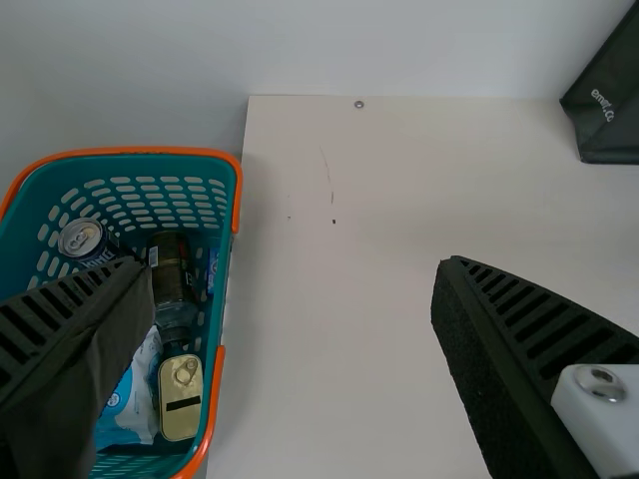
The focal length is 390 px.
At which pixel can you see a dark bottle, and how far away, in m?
[172, 267], 0.549 m

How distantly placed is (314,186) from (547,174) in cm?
33.0

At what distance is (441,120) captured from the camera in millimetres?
587

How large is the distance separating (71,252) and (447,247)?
1.517ft

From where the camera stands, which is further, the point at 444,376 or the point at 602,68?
the point at 602,68

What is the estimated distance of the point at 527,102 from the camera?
60.7 cm

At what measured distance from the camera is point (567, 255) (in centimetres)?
48.7

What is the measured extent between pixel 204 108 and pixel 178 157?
6.32 inches

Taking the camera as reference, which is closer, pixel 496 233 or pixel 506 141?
pixel 496 233

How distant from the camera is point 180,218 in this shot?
0.611 meters

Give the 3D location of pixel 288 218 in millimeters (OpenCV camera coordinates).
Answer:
(-41, -20, 506)

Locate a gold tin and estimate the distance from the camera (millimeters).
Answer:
[181,400], 487 millimeters

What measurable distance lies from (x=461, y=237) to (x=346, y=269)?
0.509 ft

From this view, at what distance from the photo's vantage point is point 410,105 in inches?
23.59

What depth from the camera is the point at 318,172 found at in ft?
1.770

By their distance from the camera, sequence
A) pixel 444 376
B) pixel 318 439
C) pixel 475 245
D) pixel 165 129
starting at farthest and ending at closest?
pixel 165 129 > pixel 475 245 > pixel 444 376 > pixel 318 439

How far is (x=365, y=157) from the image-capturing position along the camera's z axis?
55.3 cm

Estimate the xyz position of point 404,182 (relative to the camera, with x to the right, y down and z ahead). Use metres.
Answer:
(0.117, -0.070, 0.534)

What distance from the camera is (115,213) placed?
23.01 inches
